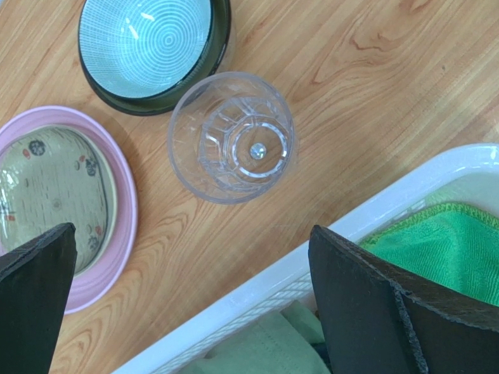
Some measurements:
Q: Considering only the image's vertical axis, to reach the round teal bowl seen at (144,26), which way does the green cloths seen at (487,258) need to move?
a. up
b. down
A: a. up
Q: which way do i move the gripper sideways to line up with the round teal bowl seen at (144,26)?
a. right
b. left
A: b. left
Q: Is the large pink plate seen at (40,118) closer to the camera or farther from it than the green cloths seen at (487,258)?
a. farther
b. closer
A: a. farther
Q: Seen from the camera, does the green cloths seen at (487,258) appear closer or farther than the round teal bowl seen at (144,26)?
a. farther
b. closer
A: b. closer
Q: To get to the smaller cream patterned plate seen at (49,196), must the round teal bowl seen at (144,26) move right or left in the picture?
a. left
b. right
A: a. left
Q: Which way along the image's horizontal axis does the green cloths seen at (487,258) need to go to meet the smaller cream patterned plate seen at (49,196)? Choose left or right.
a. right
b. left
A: b. left
